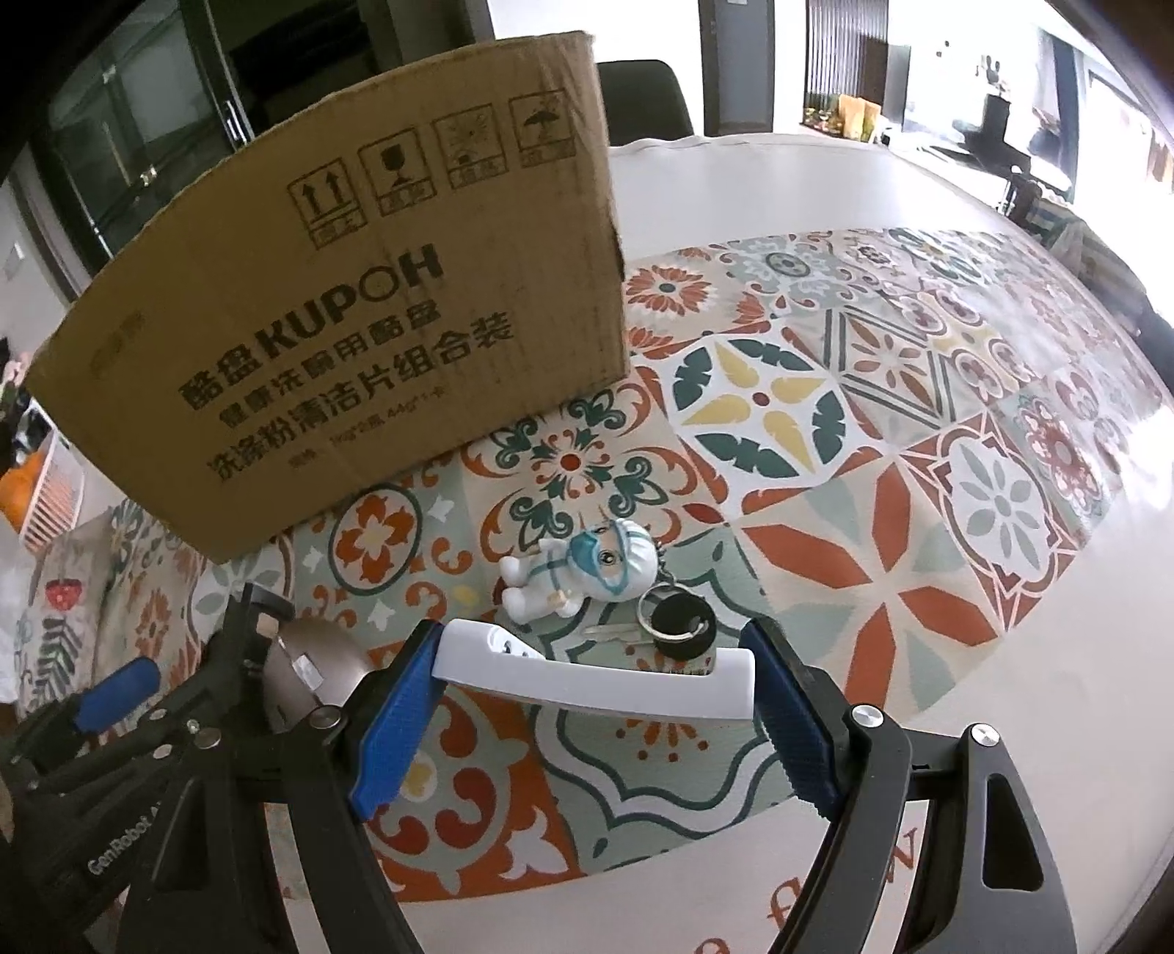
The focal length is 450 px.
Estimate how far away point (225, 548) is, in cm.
16.8
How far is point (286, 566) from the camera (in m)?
0.180
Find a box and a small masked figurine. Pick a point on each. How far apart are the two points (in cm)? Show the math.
Box: pixel (393, 279), depth: about 11.7 cm
Small masked figurine: pixel (609, 561), depth: about 13.7 cm
Offset in the image plane: about 10.9 cm
Depth offset = 13.7 - 11.7 = 2.0 cm
Total distance = sqrt(offset in the image plane^2 + depth offset^2) = sqrt(10.9^2 + 2.0^2) = 11.1 cm
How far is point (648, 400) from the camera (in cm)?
20.1
